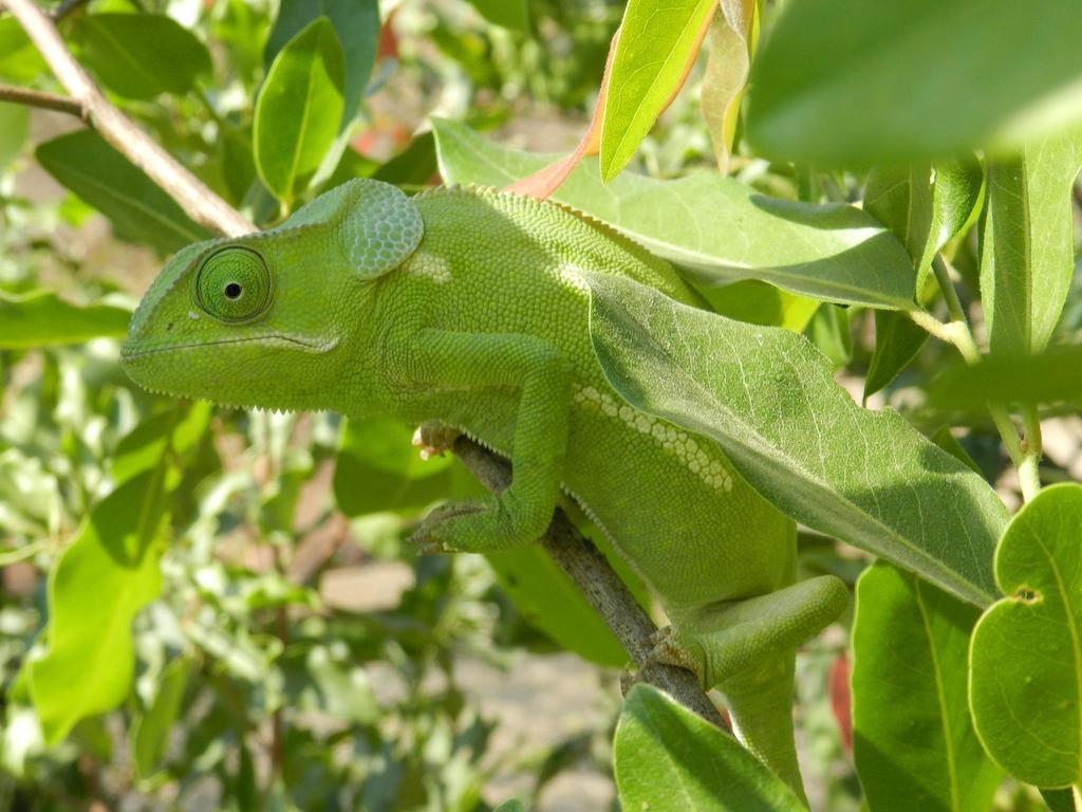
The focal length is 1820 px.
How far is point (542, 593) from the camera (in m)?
0.306
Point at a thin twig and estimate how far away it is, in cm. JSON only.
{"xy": [598, 588], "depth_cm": 24.4}
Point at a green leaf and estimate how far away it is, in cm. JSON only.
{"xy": [712, 224], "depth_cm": 24.8}
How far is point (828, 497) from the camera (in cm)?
20.3
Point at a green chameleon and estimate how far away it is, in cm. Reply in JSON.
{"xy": [501, 386], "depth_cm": 26.2}
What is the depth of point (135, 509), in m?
0.327
